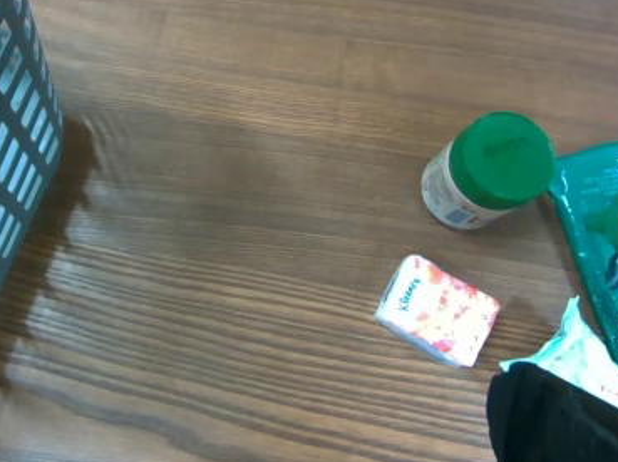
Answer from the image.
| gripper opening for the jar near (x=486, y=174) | 2.5 inches |
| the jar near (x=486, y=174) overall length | 3.9 inches |
